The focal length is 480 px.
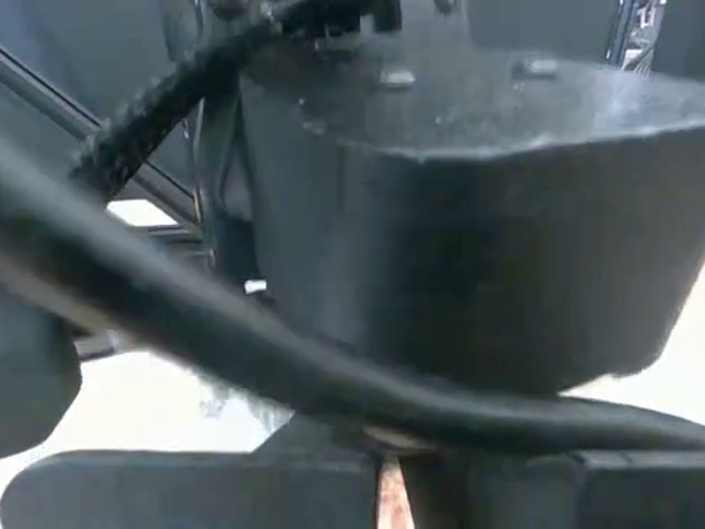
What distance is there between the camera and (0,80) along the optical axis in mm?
289

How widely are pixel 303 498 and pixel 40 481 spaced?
0.019 m

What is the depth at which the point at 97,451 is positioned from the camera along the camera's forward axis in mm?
34

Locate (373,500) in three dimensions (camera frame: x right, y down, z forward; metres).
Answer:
(0.002, 0.018, 0.035)

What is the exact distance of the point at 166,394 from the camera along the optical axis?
0.259 metres

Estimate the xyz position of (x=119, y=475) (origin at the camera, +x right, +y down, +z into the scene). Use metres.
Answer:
(-0.017, 0.015, 0.033)

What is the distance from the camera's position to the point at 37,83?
297 millimetres

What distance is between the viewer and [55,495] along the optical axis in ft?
0.111

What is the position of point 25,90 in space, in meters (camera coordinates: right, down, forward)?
(-0.208, -0.111, 0.294)

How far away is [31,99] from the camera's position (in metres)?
0.297

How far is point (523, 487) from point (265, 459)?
1.04 inches

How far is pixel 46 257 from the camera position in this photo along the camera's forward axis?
0.165ft

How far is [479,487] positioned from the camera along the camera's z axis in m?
0.055

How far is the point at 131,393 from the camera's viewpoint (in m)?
0.260
